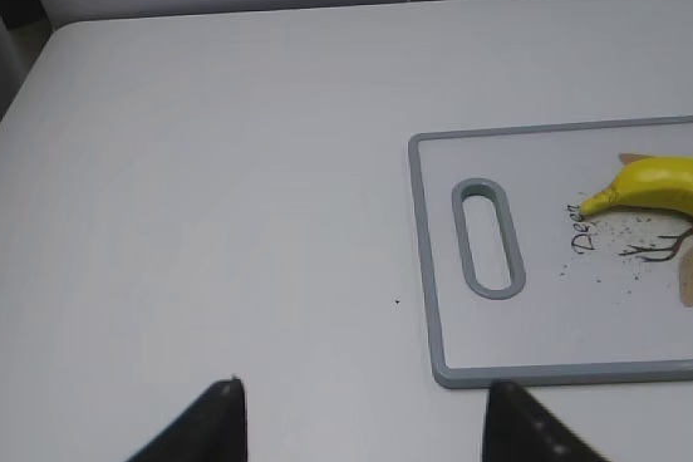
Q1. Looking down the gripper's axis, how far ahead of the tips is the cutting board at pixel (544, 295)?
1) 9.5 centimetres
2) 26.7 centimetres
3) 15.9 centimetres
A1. 2)

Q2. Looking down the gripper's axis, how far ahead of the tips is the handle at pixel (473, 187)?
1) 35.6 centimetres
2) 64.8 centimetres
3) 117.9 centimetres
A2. 1)

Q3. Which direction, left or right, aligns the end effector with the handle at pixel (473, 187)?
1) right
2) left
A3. 1)

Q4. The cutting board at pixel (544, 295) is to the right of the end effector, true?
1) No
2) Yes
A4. 2)

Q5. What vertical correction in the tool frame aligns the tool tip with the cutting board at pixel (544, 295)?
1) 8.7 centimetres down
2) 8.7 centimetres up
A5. 1)

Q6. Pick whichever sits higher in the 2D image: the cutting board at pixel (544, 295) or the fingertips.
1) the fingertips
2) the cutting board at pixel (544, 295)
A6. 2)

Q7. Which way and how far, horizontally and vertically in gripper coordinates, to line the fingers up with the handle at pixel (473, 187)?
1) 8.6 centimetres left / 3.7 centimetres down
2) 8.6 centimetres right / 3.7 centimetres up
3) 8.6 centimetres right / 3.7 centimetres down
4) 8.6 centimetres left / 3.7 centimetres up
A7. 3)

